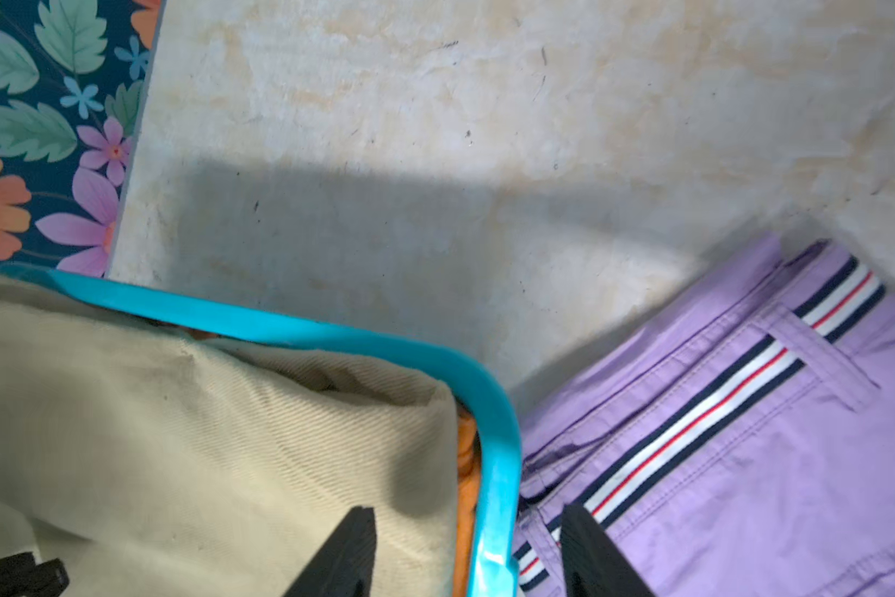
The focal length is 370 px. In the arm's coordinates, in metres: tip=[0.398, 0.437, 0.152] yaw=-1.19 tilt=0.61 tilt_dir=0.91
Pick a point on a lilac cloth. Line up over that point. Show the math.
Lilac cloth: at (754, 445)
Where the gripper would land: (488, 476)
Gap right in the image ≈ 0.105 m
Gap up in the image ≈ 0.002 m
Image right, in the arm's axes = (cos(yaw), sin(yaw)) = (cos(-1.19), sin(-1.19)) = (0.372, -0.928)
Image up, in the arm's axes = (-sin(yaw), cos(yaw)) = (0.928, 0.372)
Move = gap right * image right + gap up * image up = 0.105 * (0.372, -0.928) + 0.002 * (0.928, 0.372) = (0.041, -0.097) m
Goal = tip + move = (0.398, 0.437) + (0.041, -0.097) = (0.439, 0.340) m
Distance to move = sqrt(0.041^2 + (-0.097)^2) = 0.105 m
Lined up to begin with (within 0.02 m)? 0.105 >= 0.02, so no
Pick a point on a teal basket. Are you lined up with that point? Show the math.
Teal basket: at (240, 322)
Where the gripper would land: (488, 476)
Gap right in the image ≈ -0.106 m
Gap up in the image ≈ 0.052 m
Image right, in the arm's axes = (cos(yaw), sin(yaw)) = (cos(-1.19), sin(-1.19)) = (0.372, -0.928)
Image up, in the arm's axes = (-sin(yaw), cos(yaw)) = (0.928, 0.372)
Move = gap right * image right + gap up * image up = -0.106 * (0.372, -0.928) + 0.052 * (0.928, 0.372) = (0.009, 0.118) m
Goal = tip + move = (0.398, 0.437) + (0.009, 0.118) = (0.407, 0.555) m
Distance to move = sqrt(0.009^2 + 0.118^2) = 0.118 m
Lined up (within 0.02 m)? 0.118 >= 0.02, so no
